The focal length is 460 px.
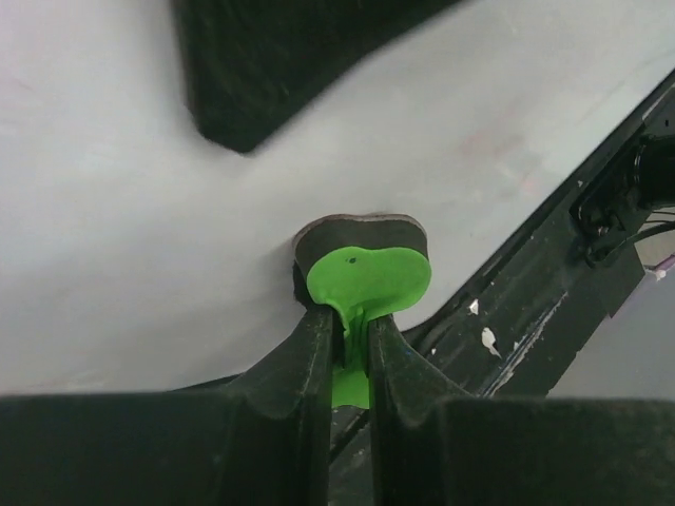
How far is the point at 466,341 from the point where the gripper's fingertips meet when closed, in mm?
219

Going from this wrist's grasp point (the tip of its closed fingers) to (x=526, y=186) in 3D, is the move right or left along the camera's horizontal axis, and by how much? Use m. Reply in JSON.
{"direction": "right", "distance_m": 0.054}

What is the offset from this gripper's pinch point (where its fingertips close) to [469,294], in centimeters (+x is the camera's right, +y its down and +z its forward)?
(9.7, 1.2, 19.2)

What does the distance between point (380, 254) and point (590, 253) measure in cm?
34.1

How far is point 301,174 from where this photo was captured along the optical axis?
0.104 meters

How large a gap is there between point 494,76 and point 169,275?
0.288ft

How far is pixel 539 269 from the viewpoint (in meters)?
0.370

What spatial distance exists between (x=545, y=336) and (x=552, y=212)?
104mm

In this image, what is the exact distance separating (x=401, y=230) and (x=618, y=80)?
2.70 inches

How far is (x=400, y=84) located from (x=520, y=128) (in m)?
0.040

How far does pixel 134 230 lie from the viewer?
0.095 m

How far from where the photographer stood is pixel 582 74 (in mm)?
110

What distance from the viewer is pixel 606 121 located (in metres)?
0.126

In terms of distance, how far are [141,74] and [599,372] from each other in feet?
1.490

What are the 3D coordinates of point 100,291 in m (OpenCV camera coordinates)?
(-0.053, 0.009, 0.103)

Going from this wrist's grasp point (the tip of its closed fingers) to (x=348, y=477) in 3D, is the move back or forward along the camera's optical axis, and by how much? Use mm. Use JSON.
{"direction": "forward", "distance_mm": 156}

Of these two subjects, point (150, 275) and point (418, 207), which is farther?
point (418, 207)

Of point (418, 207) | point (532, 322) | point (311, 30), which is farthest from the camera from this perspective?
point (532, 322)

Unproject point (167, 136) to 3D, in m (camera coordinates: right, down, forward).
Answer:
(-0.030, -0.021, 0.082)

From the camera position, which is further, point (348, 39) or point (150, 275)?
point (150, 275)

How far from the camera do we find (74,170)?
0.079 m

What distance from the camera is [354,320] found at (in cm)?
12.7

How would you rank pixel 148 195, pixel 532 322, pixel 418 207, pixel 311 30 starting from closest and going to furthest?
pixel 311 30 → pixel 148 195 → pixel 418 207 → pixel 532 322

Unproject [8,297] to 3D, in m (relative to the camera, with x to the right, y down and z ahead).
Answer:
(-0.066, 0.009, 0.094)

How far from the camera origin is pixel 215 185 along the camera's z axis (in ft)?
0.312

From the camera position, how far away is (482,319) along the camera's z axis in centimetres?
34.7
